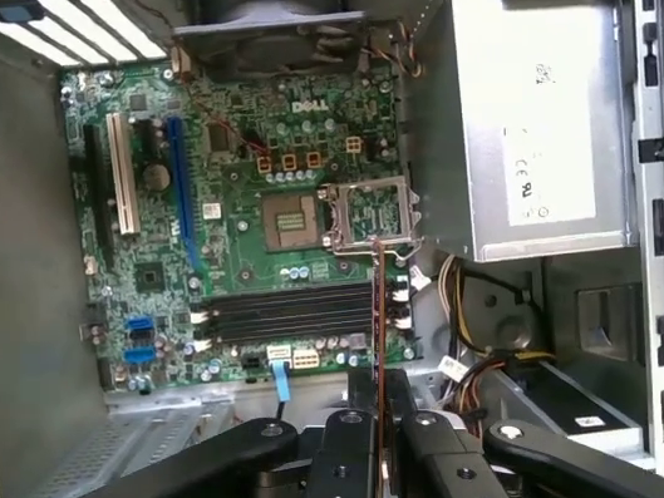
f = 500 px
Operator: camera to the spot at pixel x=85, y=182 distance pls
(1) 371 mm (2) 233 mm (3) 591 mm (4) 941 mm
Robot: (1)
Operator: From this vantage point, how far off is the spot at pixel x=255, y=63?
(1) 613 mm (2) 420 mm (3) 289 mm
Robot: (3)
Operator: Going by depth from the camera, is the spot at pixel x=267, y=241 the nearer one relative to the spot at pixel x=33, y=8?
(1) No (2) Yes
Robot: (1)
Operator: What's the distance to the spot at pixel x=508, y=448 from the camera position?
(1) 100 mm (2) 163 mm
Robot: (1)
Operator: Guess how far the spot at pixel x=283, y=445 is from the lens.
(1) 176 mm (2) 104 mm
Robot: (2)
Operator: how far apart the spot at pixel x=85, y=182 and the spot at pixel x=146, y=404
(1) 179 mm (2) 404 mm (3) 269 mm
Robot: (1)
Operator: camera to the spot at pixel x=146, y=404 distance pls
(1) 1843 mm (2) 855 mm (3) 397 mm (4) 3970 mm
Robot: (3)
